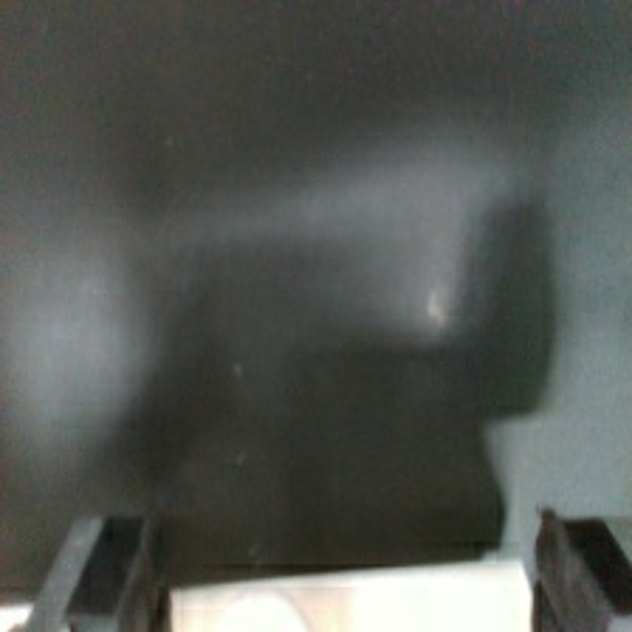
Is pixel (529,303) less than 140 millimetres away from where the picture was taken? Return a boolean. true
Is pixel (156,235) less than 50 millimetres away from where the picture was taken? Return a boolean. false
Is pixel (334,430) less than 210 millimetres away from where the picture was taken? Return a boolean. true
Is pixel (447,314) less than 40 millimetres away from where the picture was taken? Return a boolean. false
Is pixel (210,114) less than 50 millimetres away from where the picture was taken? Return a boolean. false
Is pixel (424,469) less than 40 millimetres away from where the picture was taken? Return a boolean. false
